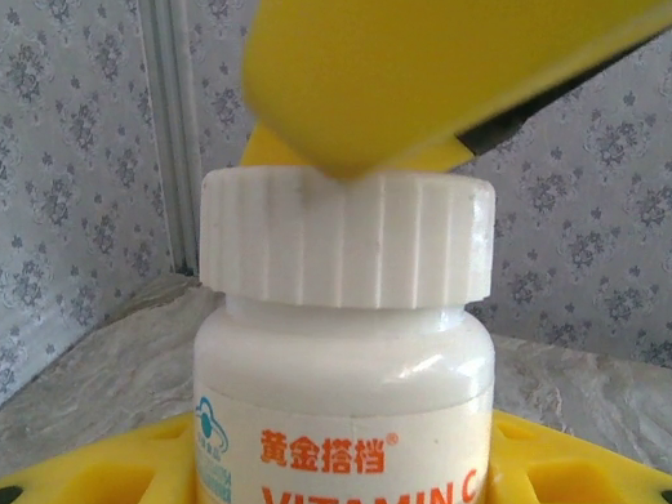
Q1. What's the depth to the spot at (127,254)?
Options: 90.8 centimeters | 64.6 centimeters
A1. 64.6 centimeters

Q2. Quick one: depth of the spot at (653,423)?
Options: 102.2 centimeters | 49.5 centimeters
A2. 49.5 centimeters

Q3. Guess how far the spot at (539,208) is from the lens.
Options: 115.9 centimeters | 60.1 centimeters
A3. 60.1 centimeters

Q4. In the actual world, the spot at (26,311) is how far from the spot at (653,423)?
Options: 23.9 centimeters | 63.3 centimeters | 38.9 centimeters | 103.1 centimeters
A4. 63.3 centimeters

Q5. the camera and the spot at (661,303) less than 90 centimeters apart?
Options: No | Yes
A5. Yes

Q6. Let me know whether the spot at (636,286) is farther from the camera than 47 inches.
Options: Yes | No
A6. No

